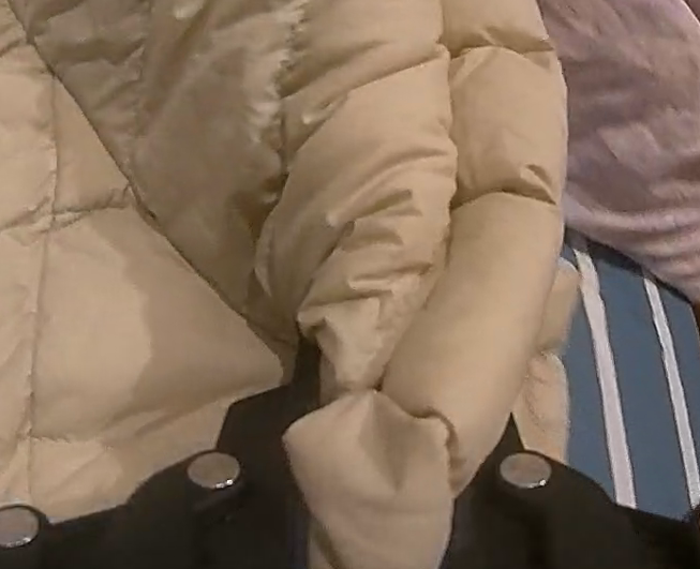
The range from the camera to pixel (697,280) is 669 mm.
The distance between the camera and pixel (494,326) comes out to 89 mm.
Looking through the camera, pixel (238,434) is about 88 mm away.
Looking through the camera, pixel (661,554) is about 67 mm away.
Of pixel (455,447) and pixel (476,104), the more remote from the camera is pixel (476,104).
The straight-line distance between pixel (476,104) and pixel (697,280) is 670 mm.
Along the camera's viewing axis, pixel (360,466) is 77 mm out.
